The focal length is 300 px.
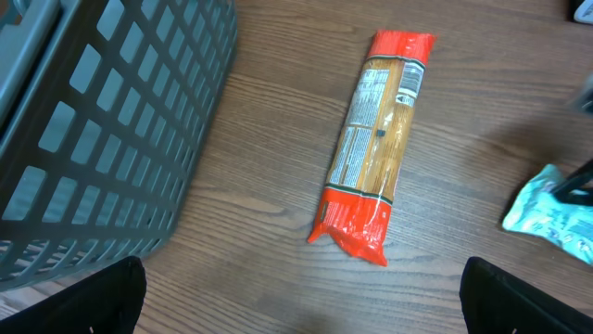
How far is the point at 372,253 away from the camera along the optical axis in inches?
12.82

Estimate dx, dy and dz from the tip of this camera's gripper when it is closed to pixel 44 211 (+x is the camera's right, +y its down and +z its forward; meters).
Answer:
(-0.132, -0.011, 0.061)

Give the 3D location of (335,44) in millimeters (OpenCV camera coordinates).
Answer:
(54, -178, 432)

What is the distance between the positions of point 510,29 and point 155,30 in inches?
18.29

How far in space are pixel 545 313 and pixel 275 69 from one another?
410 mm

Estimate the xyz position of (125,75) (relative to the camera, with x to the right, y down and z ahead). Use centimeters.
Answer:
(-11.3, -6.0, 19.6)

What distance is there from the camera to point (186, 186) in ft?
1.19

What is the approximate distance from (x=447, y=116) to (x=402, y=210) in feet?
0.46

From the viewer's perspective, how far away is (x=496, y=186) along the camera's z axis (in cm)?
36.2

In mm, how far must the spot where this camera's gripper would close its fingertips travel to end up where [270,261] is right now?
271

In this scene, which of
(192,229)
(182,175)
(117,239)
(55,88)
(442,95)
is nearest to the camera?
(55,88)

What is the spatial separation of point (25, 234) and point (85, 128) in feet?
0.20

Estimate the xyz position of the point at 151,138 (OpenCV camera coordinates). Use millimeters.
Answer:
(-122, -24, 250)

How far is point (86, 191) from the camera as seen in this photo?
0.19 metres

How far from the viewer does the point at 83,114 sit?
0.17 metres

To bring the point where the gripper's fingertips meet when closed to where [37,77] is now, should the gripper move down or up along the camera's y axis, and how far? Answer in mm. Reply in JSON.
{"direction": "up", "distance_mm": 73}

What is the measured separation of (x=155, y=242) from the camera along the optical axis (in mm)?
317

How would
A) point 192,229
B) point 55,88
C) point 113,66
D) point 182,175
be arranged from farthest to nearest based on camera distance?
point 192,229 → point 182,175 → point 113,66 → point 55,88

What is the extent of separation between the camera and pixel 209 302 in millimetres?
345

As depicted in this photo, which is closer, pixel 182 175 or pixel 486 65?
pixel 182 175

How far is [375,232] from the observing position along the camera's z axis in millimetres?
321

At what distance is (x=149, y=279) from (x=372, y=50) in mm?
399

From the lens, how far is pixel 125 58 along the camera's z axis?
19.1 cm

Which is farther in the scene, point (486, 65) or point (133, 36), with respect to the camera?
point (486, 65)

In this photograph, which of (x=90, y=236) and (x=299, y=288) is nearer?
(x=90, y=236)

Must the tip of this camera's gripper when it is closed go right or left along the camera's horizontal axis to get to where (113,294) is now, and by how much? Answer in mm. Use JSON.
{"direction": "left", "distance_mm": 49}

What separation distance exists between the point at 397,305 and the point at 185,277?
246 mm
